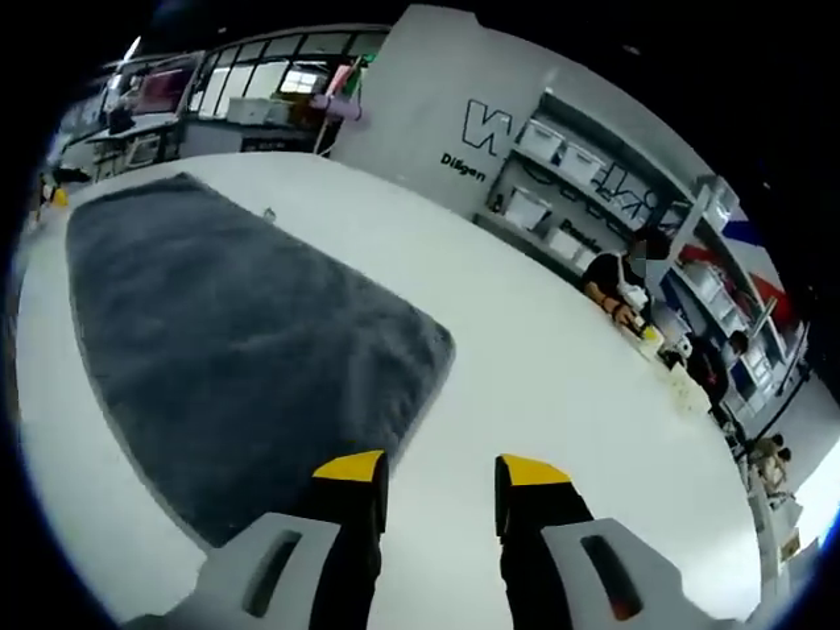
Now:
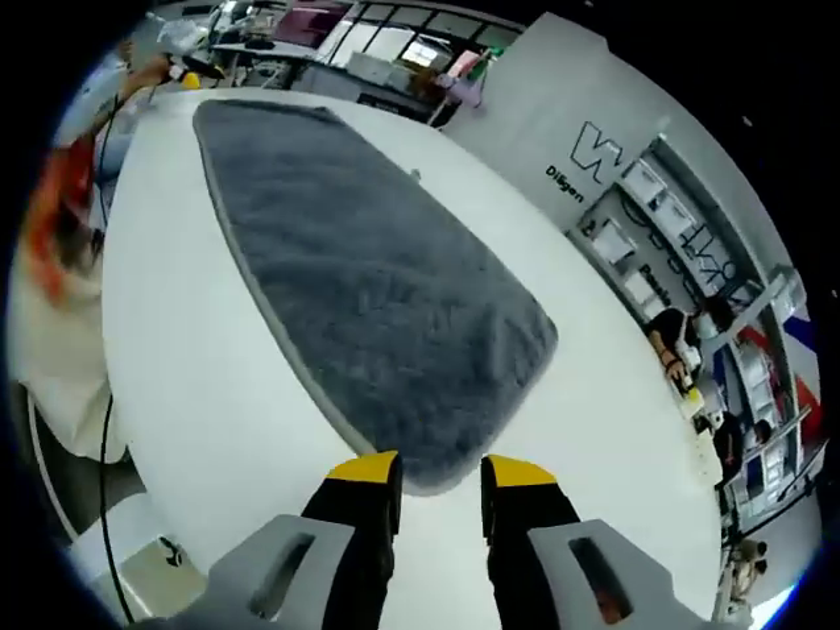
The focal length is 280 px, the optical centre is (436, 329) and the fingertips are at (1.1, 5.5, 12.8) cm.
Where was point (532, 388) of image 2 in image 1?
[426, 412]
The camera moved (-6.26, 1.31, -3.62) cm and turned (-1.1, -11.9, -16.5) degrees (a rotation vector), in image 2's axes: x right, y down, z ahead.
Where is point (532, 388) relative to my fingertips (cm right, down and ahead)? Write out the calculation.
In image 1: (426, 412)
Lens distortion: too large to triangulate
Depth ≈ 28.3 cm
Right of the camera ≈ 10.3 cm
Down from the camera ≈ 6.3 cm
Offset = (right, down, depth) − fingertips = (10.3, 6.3, 28.3) − (1.1, 5.5, 12.8) = (9.2, 0.8, 15.5) cm
Between the fingers? no
